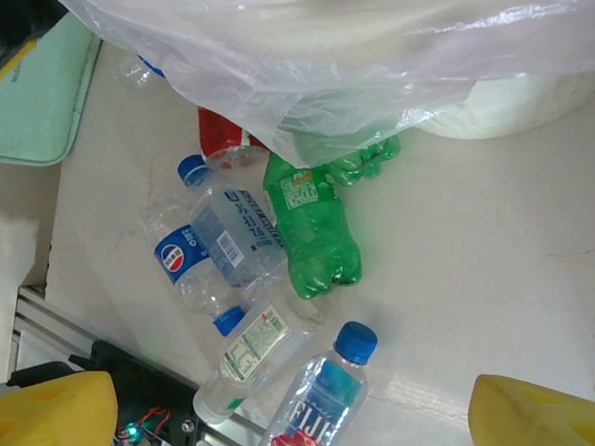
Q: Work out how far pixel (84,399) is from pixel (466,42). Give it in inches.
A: 5.0 inches
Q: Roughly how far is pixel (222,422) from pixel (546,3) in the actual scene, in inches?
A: 18.3 inches
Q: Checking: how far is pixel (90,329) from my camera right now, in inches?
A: 23.3 inches
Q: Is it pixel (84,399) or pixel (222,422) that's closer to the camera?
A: Pixel (84,399)
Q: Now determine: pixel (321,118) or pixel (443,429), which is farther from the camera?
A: Pixel (443,429)
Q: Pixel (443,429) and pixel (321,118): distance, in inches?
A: 11.6 inches
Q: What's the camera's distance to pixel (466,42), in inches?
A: 4.9 inches
